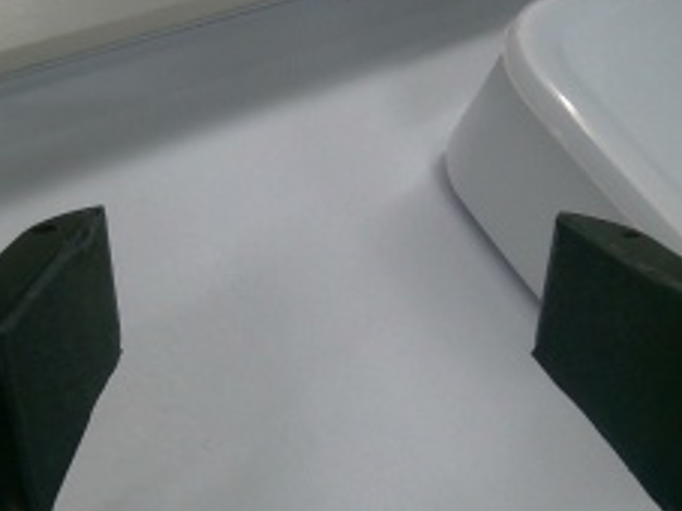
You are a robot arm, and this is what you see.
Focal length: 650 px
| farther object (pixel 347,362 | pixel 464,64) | Pixel 464,64 |
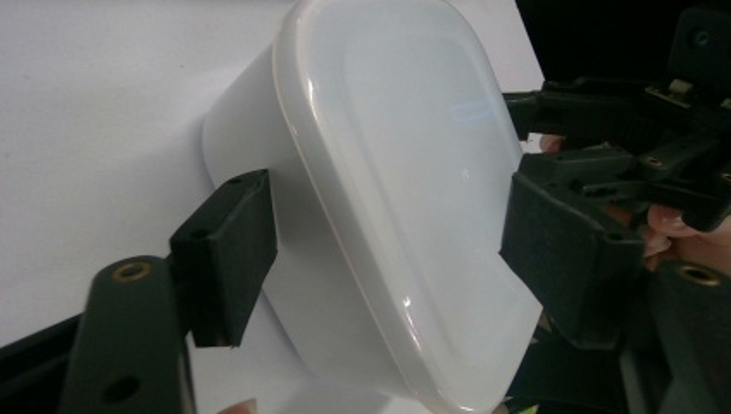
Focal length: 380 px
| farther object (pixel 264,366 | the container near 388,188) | Pixel 264,366 |
